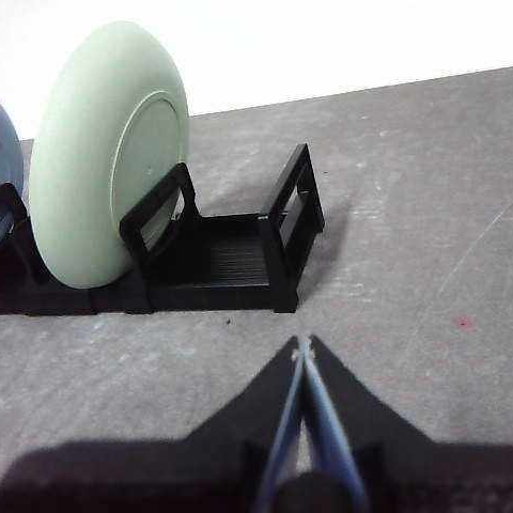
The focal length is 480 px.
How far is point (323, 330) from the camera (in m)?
0.315
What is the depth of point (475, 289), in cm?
31.7
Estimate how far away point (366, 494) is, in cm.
6.5
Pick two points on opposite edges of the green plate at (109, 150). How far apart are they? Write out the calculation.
True span ≈ 17.1 cm
Edge pixels: (45, 262), (161, 44)
Apparent span = √((161 − 45)² + (262 − 44)²) = 247 px
